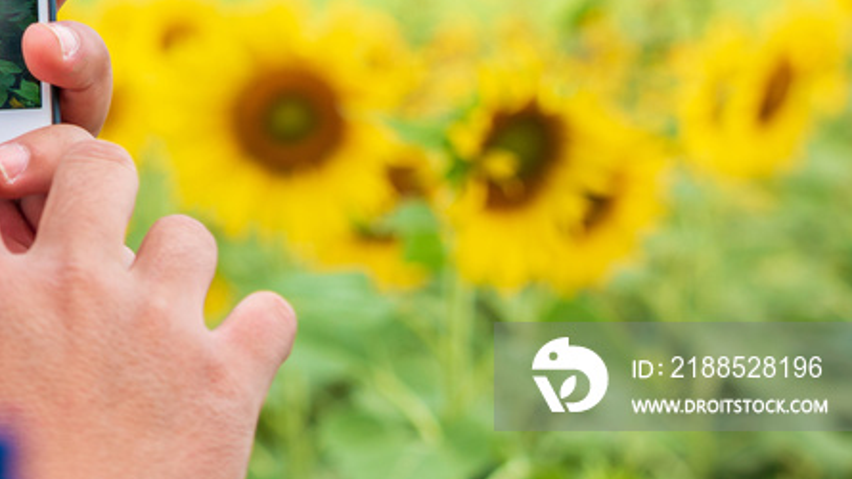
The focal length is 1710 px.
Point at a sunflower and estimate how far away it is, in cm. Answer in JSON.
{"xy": [278, 127], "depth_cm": 127.2}
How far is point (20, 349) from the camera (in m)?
0.584
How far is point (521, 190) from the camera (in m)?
1.107
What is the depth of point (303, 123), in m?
1.265
